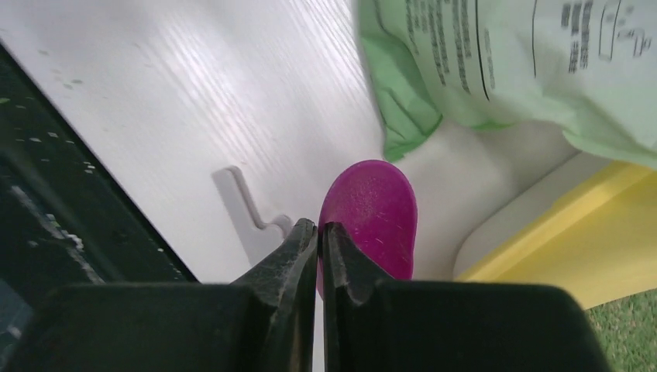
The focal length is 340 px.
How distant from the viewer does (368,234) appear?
156 millimetres

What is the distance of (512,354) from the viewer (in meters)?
0.03

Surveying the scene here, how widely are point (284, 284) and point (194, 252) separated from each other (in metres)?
0.24

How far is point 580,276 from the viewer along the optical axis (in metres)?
0.18

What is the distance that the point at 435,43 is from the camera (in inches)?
6.83

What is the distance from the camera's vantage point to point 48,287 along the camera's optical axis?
0.29m

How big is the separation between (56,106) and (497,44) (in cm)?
30.7

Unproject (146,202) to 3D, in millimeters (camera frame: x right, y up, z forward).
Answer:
(-149, -15, 277)

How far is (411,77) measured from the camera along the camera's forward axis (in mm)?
214

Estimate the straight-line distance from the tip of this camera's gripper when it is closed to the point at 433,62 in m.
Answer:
0.11

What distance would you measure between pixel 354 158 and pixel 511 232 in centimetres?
12.5

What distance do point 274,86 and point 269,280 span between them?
202mm

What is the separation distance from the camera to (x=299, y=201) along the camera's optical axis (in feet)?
0.91

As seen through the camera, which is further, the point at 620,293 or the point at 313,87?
the point at 313,87

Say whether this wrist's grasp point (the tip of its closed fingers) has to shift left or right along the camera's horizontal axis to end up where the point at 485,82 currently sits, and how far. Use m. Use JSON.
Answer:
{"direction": "right", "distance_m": 0.082}

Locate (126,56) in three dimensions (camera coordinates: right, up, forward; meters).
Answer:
(-0.149, 0.096, 0.248)

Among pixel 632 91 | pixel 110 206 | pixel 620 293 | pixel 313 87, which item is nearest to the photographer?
pixel 632 91

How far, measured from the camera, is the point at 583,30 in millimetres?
144

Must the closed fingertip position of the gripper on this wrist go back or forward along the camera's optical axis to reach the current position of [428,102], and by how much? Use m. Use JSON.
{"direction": "forward", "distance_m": 0.068}

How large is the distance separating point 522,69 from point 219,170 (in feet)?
0.70

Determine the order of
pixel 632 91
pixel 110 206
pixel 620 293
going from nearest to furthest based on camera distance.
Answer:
1. pixel 632 91
2. pixel 620 293
3. pixel 110 206

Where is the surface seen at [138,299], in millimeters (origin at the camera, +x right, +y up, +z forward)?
(-18, -11, 33)

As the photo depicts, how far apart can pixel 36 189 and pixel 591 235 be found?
15.61 inches

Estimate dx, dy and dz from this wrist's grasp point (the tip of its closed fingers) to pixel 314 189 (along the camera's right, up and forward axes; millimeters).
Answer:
(-6, 14, 126)

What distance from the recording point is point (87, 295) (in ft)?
0.11

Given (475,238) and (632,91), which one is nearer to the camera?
(632,91)

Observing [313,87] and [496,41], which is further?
[313,87]
